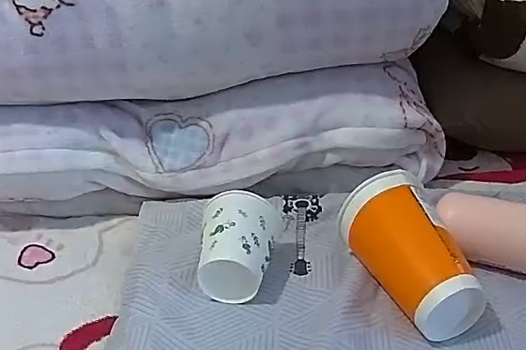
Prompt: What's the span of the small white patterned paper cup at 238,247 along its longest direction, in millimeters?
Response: 99 mm

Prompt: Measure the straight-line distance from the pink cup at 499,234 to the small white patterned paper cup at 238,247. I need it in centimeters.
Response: 22.6 cm

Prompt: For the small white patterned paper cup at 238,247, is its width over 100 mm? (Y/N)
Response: N

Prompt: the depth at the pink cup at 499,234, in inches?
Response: 19.9 in

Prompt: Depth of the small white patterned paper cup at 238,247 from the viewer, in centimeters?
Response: 51.7 cm

